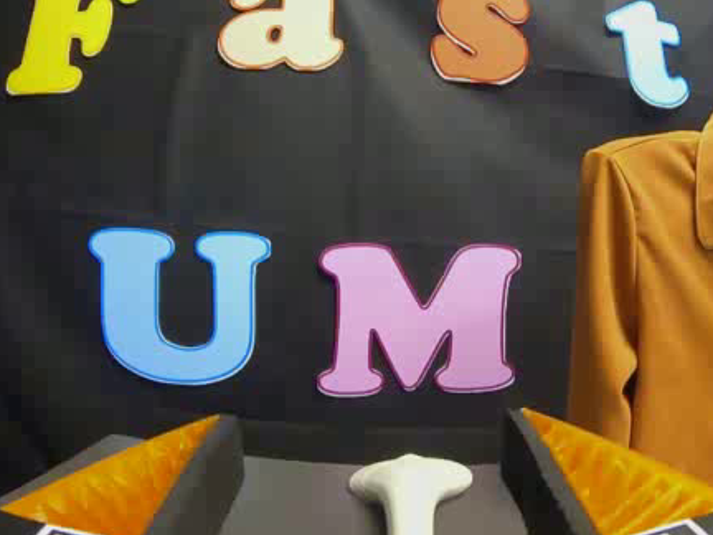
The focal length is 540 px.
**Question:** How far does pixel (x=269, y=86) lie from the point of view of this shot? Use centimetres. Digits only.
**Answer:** 98.5

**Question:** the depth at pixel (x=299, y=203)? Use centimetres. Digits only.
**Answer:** 100.2

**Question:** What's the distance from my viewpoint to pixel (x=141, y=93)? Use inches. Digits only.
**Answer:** 37.8

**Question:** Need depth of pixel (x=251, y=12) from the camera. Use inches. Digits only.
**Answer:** 38.2

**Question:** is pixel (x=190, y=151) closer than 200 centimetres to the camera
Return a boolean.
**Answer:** true

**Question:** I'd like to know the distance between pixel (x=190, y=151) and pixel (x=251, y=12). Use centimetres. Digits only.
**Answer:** 35.4

